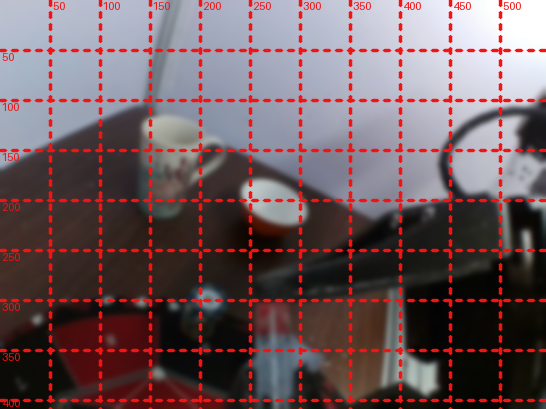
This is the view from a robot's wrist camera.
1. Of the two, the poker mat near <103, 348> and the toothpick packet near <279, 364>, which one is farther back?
That's the poker mat.
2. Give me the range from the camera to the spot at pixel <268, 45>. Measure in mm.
About 666 mm.
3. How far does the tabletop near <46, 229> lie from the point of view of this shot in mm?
376 mm from the camera.
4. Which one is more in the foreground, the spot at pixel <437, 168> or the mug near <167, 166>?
The mug near <167, 166>, I think.
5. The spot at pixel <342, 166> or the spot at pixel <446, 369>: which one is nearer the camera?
The closer one is the spot at pixel <446, 369>.
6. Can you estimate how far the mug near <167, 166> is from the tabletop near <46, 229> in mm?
Around 201 mm.
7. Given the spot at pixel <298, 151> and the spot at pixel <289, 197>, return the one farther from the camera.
The spot at pixel <298, 151> is further away.
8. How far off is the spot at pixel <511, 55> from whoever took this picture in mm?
It's about 500 mm away.
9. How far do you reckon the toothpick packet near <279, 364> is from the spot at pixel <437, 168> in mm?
Best guess: 697 mm.
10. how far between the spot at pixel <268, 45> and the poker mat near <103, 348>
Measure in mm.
They're about 659 mm apart.
